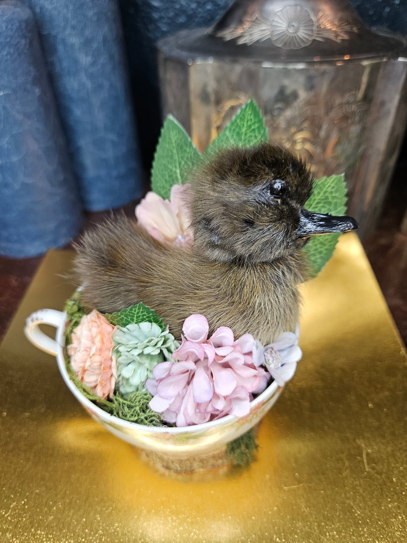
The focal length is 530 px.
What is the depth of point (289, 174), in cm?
15.8
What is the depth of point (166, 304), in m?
0.17
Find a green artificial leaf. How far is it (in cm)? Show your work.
Location: (325, 204)
Opposite edges: (315, 276), (333, 176)
Size in pixels = sqrt((333 - 315)**2 + (276 - 176)**2) = 102 px
Real size ~ 4.0 cm
Depth = focal length * real size / size in pixels = 530 * 4.0 / 102 = 20.8 cm
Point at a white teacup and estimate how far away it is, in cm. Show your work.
Location: (157, 437)
Opposite edges: (24, 330), (224, 448)
Size in pixels = sqrt((224 - 24)**2 + (448 - 330)**2) = 232 px
Real size ~ 7.8 cm
Depth = focal length * real size / size in pixels = 530 * 7.8 / 232 = 17.8 cm
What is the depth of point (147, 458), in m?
0.21
